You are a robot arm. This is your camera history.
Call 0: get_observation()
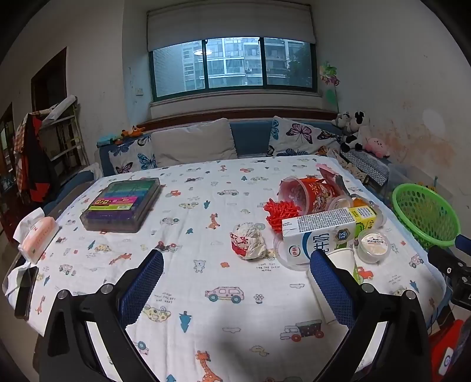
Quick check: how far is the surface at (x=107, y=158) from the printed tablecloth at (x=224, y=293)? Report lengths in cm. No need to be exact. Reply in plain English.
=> Roughly 157 cm in a straight line.
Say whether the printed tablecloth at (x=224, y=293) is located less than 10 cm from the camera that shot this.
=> No.
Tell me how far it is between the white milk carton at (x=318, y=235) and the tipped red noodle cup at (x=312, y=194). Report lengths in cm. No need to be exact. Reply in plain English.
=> Best guess: 11 cm.
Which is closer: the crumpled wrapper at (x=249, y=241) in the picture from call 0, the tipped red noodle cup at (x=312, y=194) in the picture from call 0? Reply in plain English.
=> The crumpled wrapper is closest.
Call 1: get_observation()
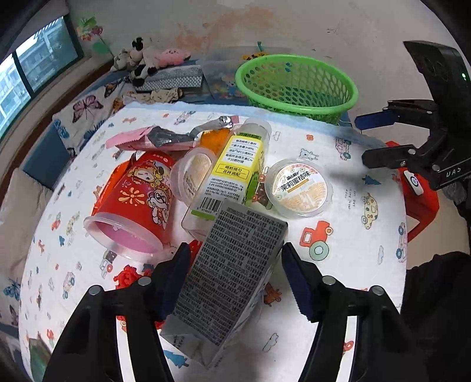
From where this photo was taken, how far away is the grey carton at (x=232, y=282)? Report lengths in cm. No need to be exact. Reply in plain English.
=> About 9 cm.
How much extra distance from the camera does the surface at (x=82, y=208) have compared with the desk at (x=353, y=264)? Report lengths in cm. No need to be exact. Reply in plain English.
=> Close to 9 cm.
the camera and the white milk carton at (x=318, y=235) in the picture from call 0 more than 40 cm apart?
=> No.
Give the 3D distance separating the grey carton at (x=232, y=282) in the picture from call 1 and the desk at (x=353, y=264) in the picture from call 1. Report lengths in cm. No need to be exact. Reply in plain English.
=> I get 14 cm.
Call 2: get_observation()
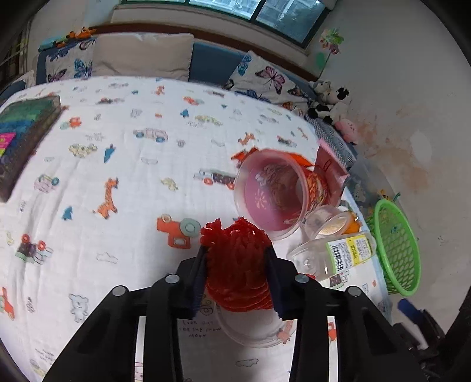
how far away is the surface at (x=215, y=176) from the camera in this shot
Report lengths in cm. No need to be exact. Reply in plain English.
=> Looks like 23 cm.
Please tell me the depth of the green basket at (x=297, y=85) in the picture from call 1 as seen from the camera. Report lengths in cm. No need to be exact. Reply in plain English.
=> I'd say 42 cm.
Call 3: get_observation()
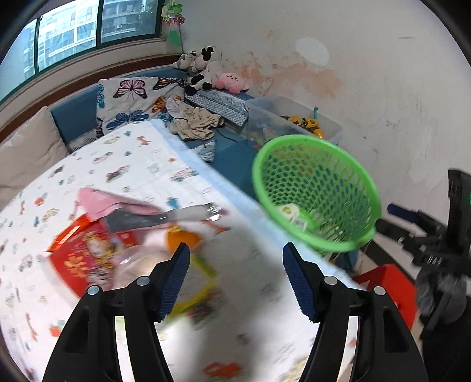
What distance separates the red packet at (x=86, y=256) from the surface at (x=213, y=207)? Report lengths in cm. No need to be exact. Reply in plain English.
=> Around 18 cm, point to point.
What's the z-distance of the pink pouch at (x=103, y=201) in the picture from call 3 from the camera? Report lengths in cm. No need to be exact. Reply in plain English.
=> 14 cm.
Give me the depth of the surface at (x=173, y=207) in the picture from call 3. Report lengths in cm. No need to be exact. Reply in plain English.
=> About 26 cm from the camera.
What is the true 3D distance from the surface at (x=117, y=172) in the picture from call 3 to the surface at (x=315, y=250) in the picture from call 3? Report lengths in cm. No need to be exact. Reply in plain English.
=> The distance is about 37 cm.
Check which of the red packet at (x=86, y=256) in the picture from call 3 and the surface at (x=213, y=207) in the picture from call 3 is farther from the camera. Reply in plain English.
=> That's the surface at (x=213, y=207) in the picture from call 3.
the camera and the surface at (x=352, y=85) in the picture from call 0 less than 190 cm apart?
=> Yes.
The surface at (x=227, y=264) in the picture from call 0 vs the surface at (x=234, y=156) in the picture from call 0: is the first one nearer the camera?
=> Yes.
